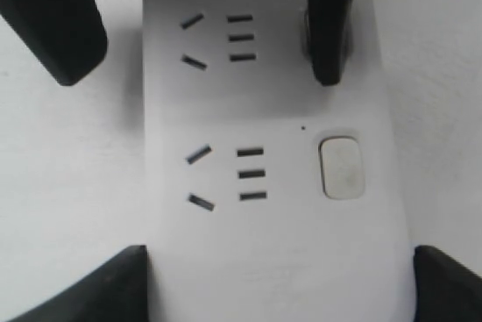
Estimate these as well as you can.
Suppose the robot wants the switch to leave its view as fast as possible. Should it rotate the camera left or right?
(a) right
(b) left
(b)
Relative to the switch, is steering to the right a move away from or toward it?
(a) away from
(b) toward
(b)
